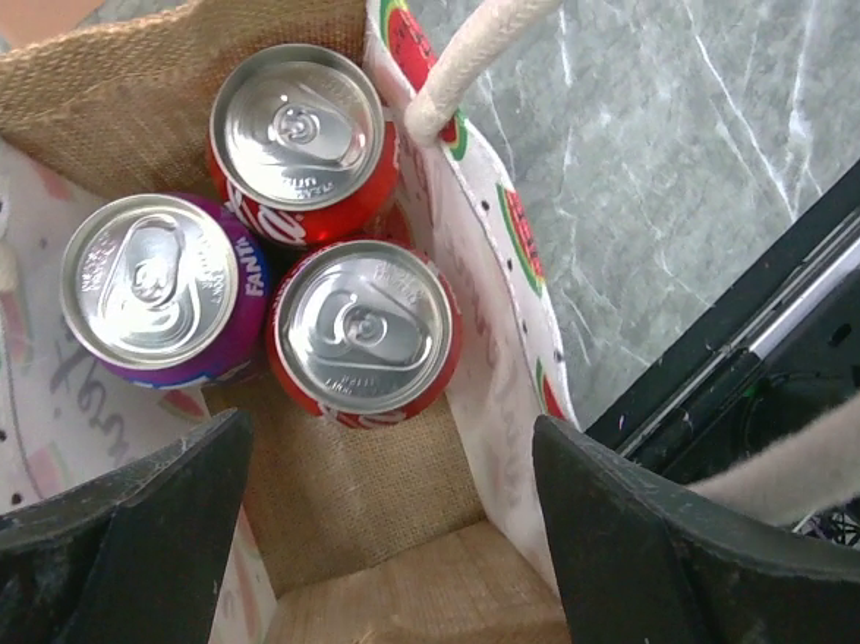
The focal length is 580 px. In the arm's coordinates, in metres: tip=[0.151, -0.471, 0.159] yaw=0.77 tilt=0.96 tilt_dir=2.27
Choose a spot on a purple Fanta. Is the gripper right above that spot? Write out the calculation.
Purple Fanta: pixel (151, 286)
Where the gripper would land: (392, 423)
Gap right in the picture: about -0.074 m
Gap up in the picture: about 0.041 m
Picture right, in the arm's axes = (cos(yaw), sin(yaw)) = (cos(0.77), sin(0.77)) = (0.718, 0.696)
Picture up, in the arm's axes = (-sin(yaw), cos(yaw)) = (-0.696, 0.718)
Move = gap right * picture right + gap up * picture up = -0.074 * (0.718, 0.696) + 0.041 * (-0.696, 0.718) = (-0.082, -0.022) m
Target = tip + move = (0.151, -0.471) + (-0.082, -0.022) = (0.069, -0.493) m
Distance to move = sqrt((-0.082)^2 + (-0.022)^2) = 0.085 m
Lined up (within 0.02 m)? 0.085 >= 0.02, so no
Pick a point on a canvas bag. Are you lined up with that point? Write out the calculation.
Canvas bag: pixel (122, 88)
Where the gripper would land: (392, 423)
Gap right in the picture: about -0.080 m
Gap up in the picture: about 0.097 m
Picture right, in the arm's axes = (cos(yaw), sin(yaw)) = (cos(0.77), sin(0.77)) = (0.718, 0.696)
Picture up, in the arm's axes = (-sin(yaw), cos(yaw)) = (-0.696, 0.718)
Move = gap right * picture right + gap up * picture up = -0.080 * (0.718, 0.696) + 0.097 * (-0.696, 0.718) = (-0.125, 0.014) m
Target = tip + move = (0.151, -0.471) + (-0.125, 0.014) = (0.026, -0.457) m
Distance to move = sqrt((-0.125)^2 + 0.014^2) = 0.126 m
Lined up (within 0.02 m)? 0.126 >= 0.02, so no
